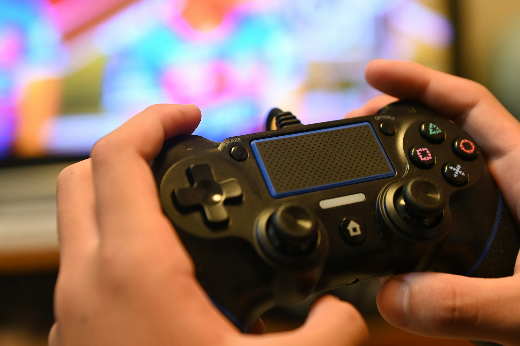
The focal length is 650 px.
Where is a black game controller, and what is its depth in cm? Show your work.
Location: (332, 207)
Edges: (167, 213), (503, 201)
Size in pixels = √((503 − 167)² + (213 − 201)²) = 336 px
True size ≈ 15.3 cm
Depth = focal length × true size / size in pixels = 650 × 15.3 / 336 = 29.6 cm
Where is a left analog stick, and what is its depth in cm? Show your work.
Location: (292, 230)
Edges: (274, 212), (312, 248)
Size in pixels = √((312 − 274)² + (248 − 212)²) = 52 px
True size ≈ 2.2 cm
Depth = focal length × true size / size in pixels = 650 × 2.2 / 52 = 27.5 cm
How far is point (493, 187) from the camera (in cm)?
31.9
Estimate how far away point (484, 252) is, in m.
0.30
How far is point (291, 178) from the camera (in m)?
0.30
